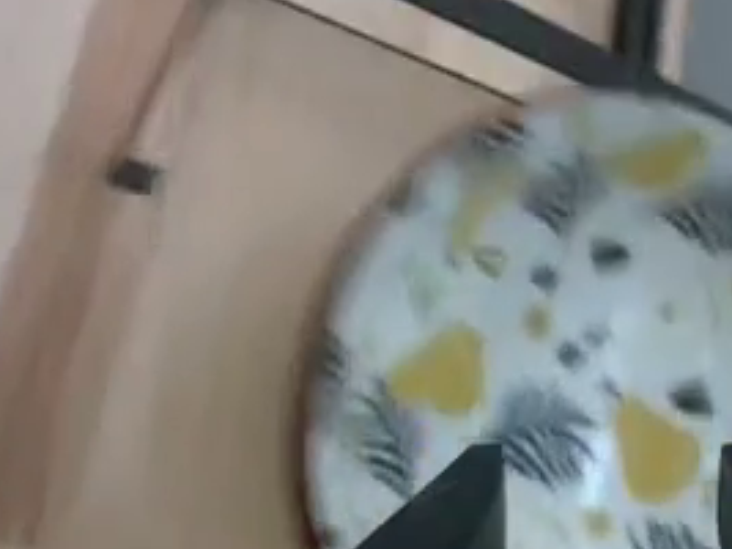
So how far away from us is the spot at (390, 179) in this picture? Roughly 0.218 m.
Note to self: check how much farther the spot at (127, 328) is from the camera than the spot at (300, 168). Roughly 0.125 m.
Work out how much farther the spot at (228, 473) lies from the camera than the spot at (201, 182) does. Around 0.135 m, I think.
